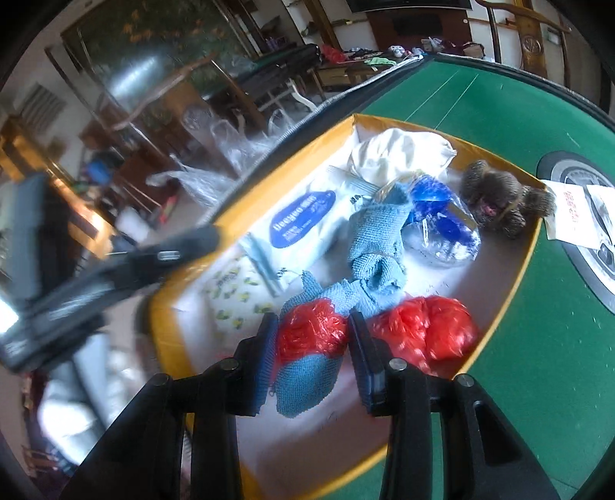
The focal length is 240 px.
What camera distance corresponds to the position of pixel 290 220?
197 millimetres

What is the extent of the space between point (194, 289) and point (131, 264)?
0.147 m

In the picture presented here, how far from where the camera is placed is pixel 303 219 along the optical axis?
191mm

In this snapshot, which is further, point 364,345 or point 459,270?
point 459,270

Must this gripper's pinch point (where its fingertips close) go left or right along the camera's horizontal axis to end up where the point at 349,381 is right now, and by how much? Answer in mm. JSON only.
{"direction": "right", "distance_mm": 25}

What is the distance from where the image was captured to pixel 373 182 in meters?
0.189

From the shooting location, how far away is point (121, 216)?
85.26 inches

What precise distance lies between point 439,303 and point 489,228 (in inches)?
3.26

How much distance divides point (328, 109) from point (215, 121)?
472mm

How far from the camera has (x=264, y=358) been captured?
0.085 m

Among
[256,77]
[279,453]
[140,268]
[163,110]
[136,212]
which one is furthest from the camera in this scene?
[136,212]

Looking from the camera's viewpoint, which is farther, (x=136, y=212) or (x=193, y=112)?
(x=136, y=212)

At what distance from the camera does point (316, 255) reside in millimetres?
186

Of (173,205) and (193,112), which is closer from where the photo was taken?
(193,112)

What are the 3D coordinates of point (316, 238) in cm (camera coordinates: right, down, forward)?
(0.6, -1.6, 18.3)

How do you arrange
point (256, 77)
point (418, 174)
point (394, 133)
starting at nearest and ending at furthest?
point (418, 174) → point (394, 133) → point (256, 77)

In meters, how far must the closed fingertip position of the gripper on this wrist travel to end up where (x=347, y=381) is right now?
0.046

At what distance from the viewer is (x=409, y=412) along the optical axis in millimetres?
53

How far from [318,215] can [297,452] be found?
17.5cm

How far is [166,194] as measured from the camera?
2.371 metres

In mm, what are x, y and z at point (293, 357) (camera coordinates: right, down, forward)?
(-7, 46, 104)

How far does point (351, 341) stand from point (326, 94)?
2826 mm

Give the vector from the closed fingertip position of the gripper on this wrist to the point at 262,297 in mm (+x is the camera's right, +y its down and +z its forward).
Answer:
(-38, -6, 59)

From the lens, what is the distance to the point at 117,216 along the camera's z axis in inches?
86.50

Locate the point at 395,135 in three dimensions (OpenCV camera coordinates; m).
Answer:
(0.079, -0.113, 0.185)

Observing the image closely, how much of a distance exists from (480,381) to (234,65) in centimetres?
199.3

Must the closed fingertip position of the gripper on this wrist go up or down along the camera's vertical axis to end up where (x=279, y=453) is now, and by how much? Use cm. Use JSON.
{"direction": "down", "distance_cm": 9.3}
